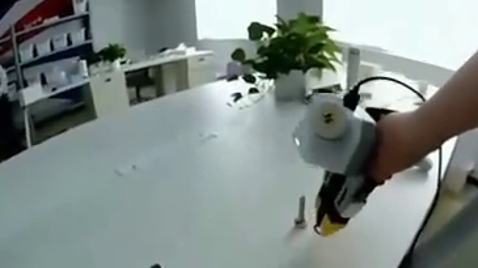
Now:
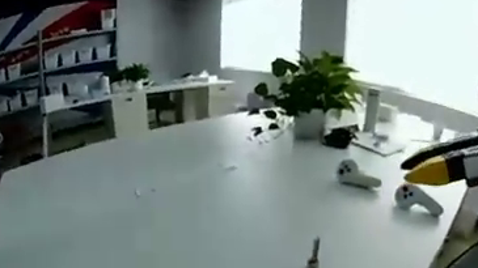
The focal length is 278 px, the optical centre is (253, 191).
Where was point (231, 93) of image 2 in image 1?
[210, 63]
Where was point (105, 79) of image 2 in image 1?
[82, 62]
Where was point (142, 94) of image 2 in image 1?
[120, 73]
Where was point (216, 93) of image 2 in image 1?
[195, 64]
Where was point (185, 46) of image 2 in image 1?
[160, 21]
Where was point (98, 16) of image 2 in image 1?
[70, 2]
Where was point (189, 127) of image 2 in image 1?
[169, 100]
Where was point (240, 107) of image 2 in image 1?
[220, 76]
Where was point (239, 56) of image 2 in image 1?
[215, 27]
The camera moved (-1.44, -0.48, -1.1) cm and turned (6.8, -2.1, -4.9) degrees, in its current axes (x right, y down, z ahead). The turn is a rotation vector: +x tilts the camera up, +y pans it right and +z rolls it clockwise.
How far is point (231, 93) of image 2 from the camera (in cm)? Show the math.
In image 1: (210, 63)
Lens distortion: too large to triangulate
Depth by eye ≈ 340.0 cm
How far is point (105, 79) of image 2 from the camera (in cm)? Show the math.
In image 1: (82, 62)
Lens distortion: too large to triangulate
Depth by eye ≈ 283.6 cm
